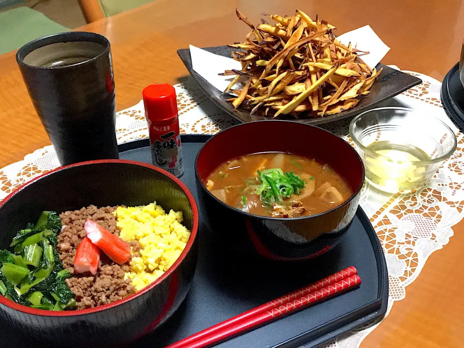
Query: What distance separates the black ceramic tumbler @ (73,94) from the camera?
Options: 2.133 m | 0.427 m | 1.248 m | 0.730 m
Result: 0.427 m
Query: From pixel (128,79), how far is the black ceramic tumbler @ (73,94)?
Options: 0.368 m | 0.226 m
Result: 0.226 m
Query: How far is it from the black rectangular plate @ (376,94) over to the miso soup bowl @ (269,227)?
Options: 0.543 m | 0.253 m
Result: 0.253 m
